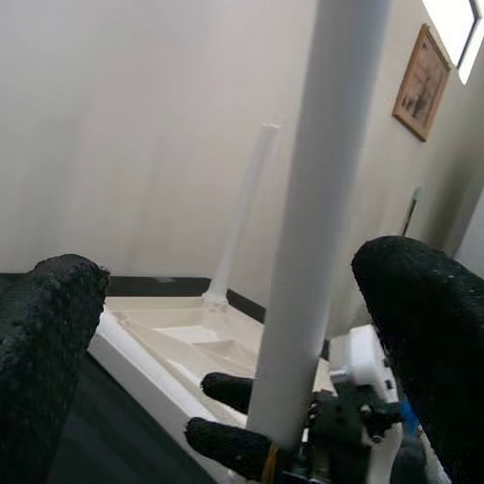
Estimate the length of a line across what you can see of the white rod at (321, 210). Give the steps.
True size ≈ 3.1 cm
Edges: (286, 205), (347, 215)
Size in pixels = √((347 − 286)² + (215 − 205)²) = 62 px
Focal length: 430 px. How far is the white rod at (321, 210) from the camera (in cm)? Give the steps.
Depth = focal length × true size ÷ size in pixels = 430 × 3.1 ÷ 62 = 21.5 cm
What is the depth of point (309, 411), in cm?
26.0
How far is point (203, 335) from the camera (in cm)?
72.7
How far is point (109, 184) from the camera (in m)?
0.91
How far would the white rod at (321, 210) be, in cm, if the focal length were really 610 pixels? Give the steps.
Depth = focal length × true size ÷ size in pixels = 610 × 3.1 ÷ 62 = 30.5 cm
